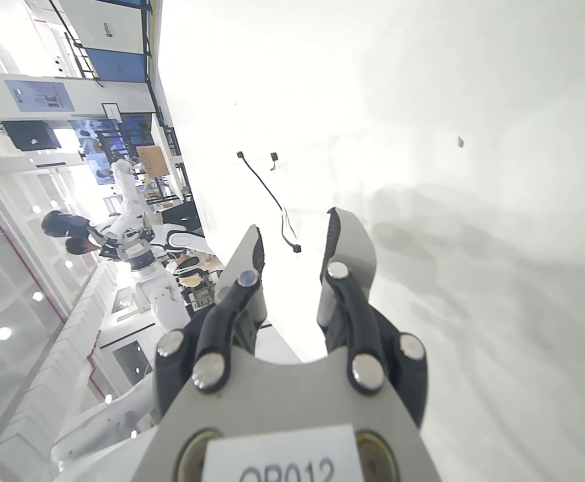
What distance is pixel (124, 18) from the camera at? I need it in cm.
265 centimetres

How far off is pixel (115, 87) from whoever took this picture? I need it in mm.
3878 millimetres

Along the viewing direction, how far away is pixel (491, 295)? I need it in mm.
87 millimetres

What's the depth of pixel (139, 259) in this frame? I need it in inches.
22 inches

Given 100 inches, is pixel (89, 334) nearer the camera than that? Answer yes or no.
no

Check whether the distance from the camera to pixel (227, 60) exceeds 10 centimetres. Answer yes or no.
yes

